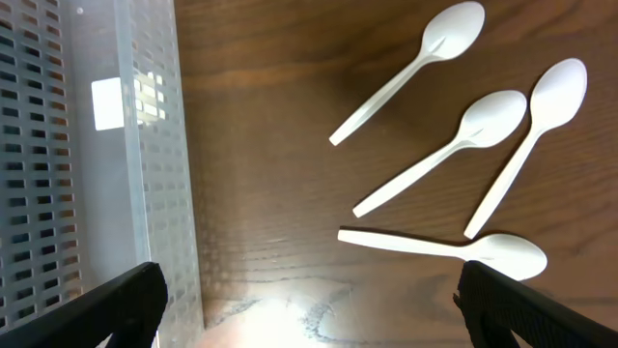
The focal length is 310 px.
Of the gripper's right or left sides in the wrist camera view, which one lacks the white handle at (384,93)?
left
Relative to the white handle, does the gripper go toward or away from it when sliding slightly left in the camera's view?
away from
